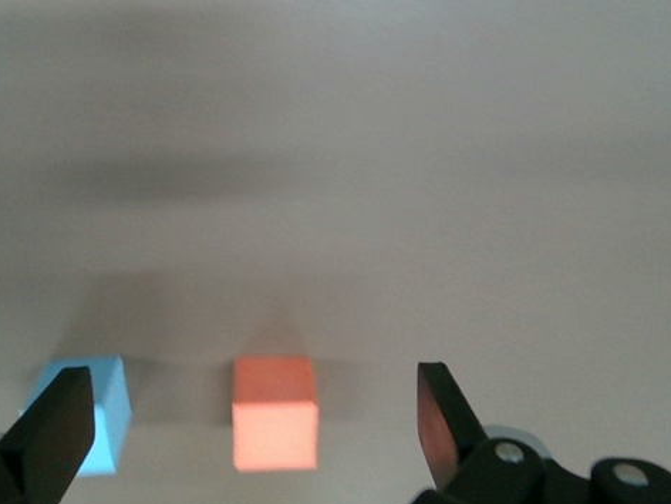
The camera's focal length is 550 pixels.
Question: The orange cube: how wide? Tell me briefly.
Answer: Close to 6.4 centimetres.

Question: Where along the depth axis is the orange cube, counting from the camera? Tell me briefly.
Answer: It's roughly 40.6 centimetres from the lens.

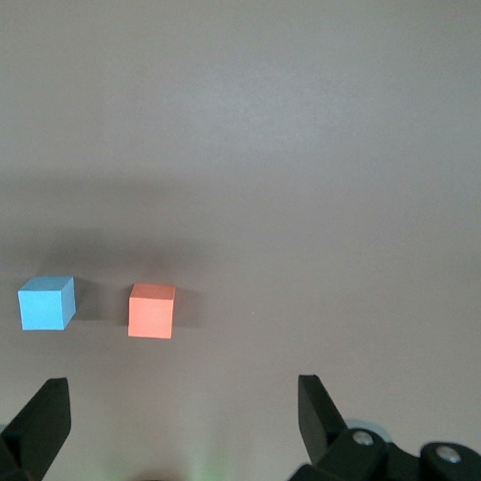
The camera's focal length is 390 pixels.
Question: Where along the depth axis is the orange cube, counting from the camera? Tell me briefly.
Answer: It's roughly 55.0 centimetres from the lens.

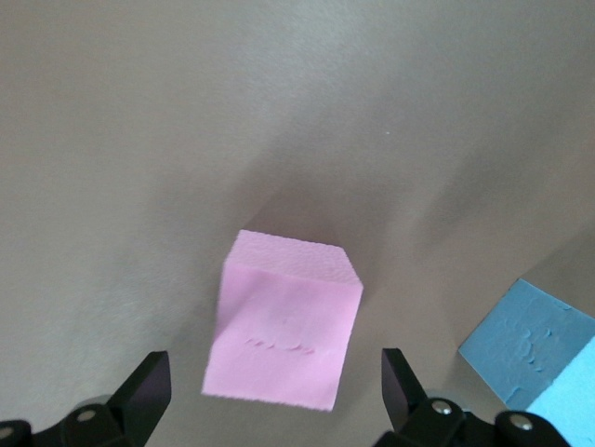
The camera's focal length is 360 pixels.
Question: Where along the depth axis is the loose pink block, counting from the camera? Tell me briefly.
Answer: It's roughly 15.6 centimetres from the lens.

